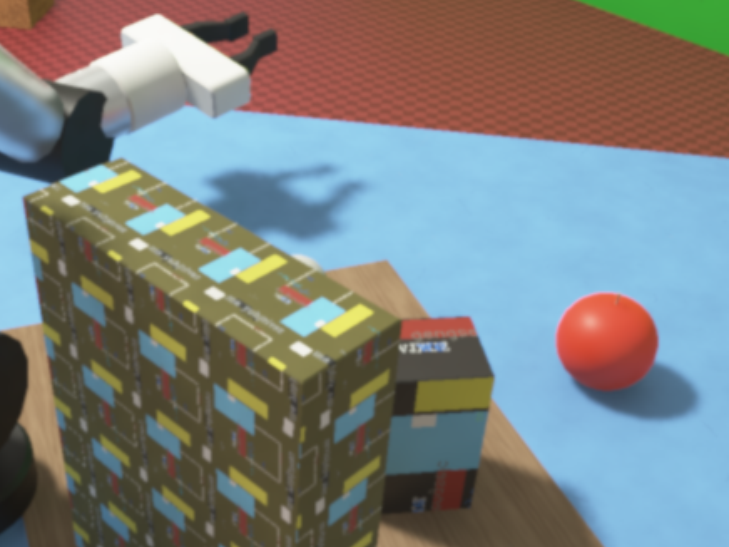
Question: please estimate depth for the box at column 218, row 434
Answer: Roughly 18.5 in.

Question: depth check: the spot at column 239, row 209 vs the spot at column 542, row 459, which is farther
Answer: The spot at column 239, row 209.

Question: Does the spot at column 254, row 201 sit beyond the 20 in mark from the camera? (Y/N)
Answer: Y.

